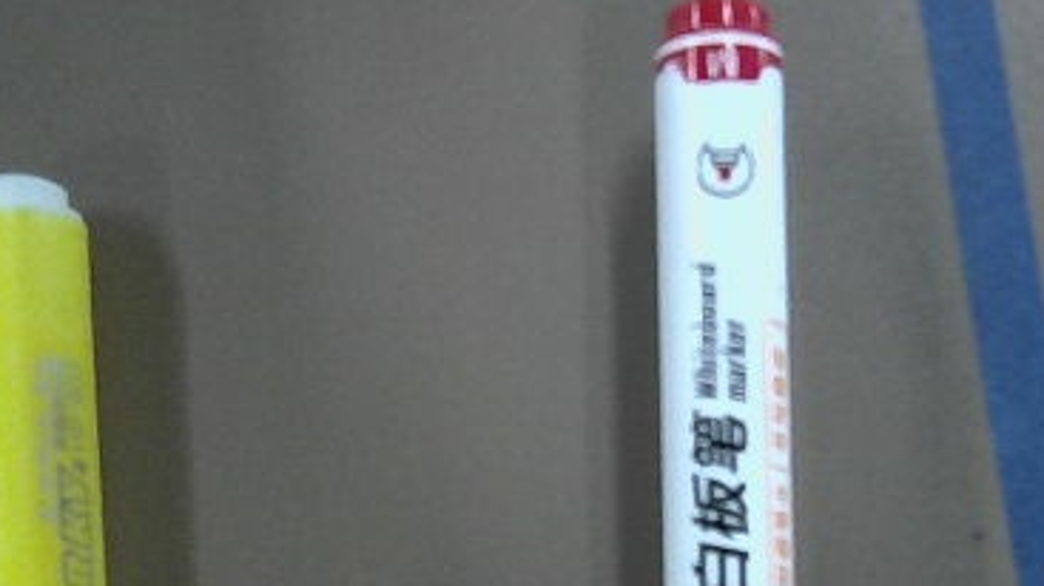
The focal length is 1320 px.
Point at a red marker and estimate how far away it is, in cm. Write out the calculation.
Position in the image: (721, 186)
Endpoints: (664, 555), (792, 552)
Size in the image = sqrt((792 - 664)**2 + (555 - 552)**2) = 128 px
True size ~ 1.4 cm
Depth = focal length * true size / size in the image = 1320 * 1.4 / 128 = 14.4 cm
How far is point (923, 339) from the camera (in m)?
0.177
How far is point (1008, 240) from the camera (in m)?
0.178
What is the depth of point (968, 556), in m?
0.174
